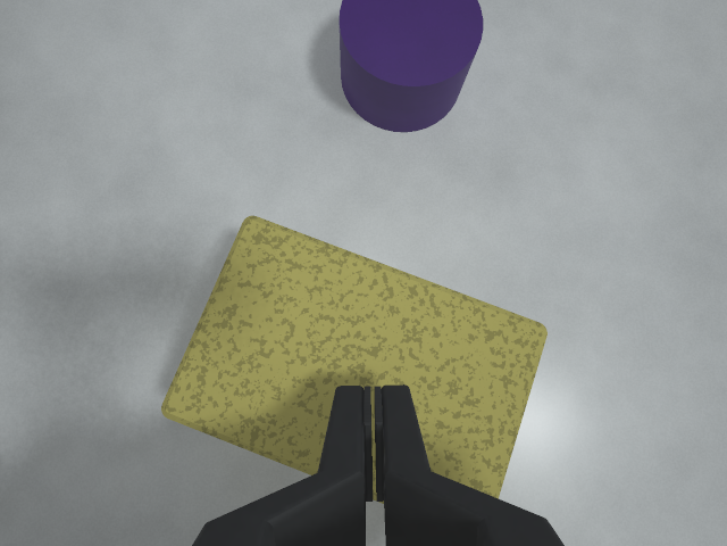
(1) Is it the case that the cylinder @ (407, 58) is closer to the camera than point (159, 67)?
Solution: Yes.
(2) What depth would a depth sensor at the camera report for point (102, 336)? No need to be exact.
Solution: Roughly 7in.
(3) The sponge @ (351, 331) is how far from the camera? No need to be exact.
Solution: Roughly 6in.
(4) Depth reading at point (437, 334)? No need to be exact.
Solution: Roughly 6in.
